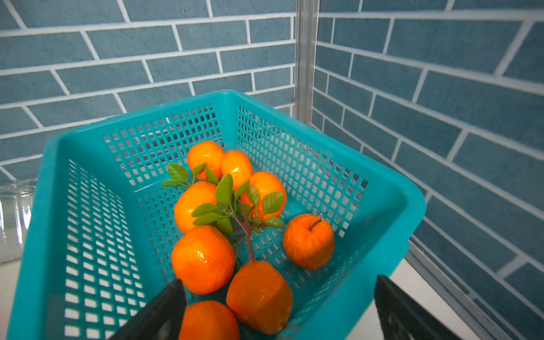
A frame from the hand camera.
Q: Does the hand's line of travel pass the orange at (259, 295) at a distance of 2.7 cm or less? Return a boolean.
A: false
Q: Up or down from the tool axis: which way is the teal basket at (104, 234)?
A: down
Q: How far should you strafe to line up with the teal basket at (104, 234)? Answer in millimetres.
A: left 178 mm
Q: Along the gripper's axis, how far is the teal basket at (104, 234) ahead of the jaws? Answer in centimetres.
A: about 8.9 cm
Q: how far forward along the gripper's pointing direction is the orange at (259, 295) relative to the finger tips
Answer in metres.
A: about 0.036 m
